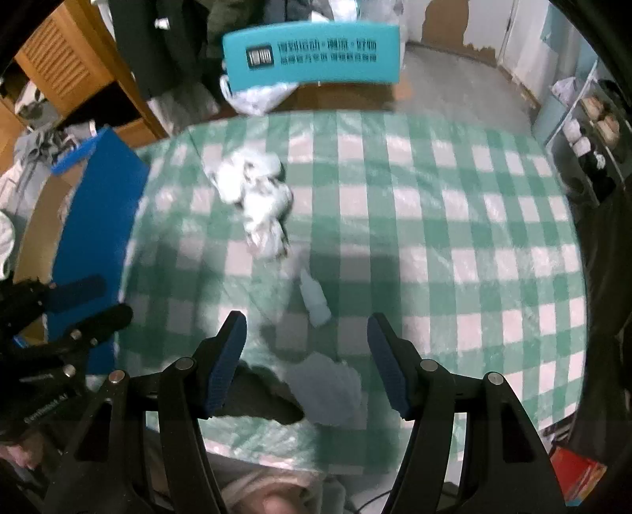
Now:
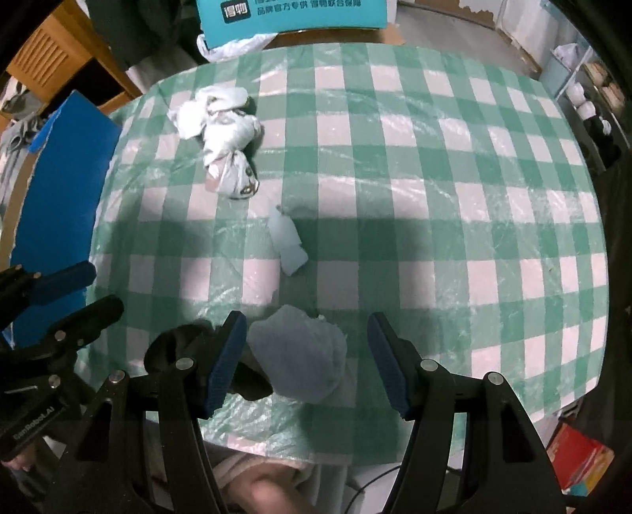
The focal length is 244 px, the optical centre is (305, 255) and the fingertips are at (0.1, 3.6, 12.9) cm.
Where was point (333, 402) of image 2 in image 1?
[349, 426]
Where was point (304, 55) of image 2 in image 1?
[329, 123]
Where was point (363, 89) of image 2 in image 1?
[379, 161]
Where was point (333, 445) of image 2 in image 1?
[349, 459]
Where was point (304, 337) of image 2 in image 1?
[331, 377]
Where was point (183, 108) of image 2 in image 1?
[222, 169]
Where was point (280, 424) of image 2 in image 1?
[305, 443]
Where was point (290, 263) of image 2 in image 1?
[317, 318]
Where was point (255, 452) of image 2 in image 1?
[284, 466]
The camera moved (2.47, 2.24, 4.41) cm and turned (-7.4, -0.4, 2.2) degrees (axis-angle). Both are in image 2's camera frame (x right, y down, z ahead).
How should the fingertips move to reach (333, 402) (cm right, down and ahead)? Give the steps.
In image 1: (349, 426)
Lens distortion: too large to triangulate
Depth ≈ 14.3 cm
Right of the camera ≈ 1.9 cm
Down from the camera ≈ 9.9 cm
From the fingertips = (right, down, depth) - fingertips = (1.9, 9.9, 14.3) - (0.1, 3.6, 12.9) = (1.8, 6.3, 1.4) cm
Between the fingers? no
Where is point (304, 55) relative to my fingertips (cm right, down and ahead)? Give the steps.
In image 1: (329, 123)
Lens distortion: too large to triangulate
Depth ≈ 20.3 cm
Right of the camera ≈ -0.1 cm
Down from the camera ≈ -22.1 cm
From the fingertips = (right, down, depth) - fingertips = (-0.1, -22.1, 20.3) - (0.1, 3.6, 12.9) = (-0.2, -25.7, 7.4) cm
Between the fingers? no
